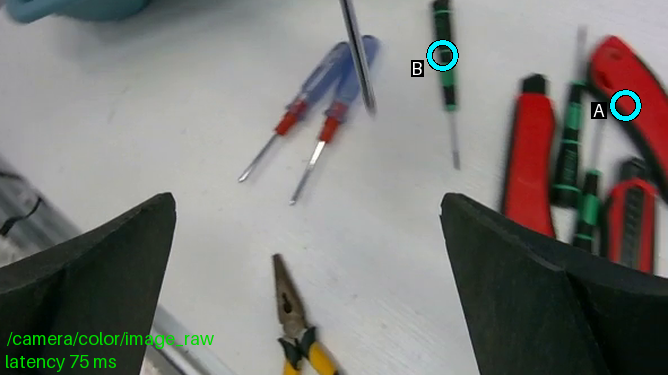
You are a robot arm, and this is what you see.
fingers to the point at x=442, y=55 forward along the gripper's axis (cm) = 21.4
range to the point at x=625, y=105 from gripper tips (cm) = 28.1
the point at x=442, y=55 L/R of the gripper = right
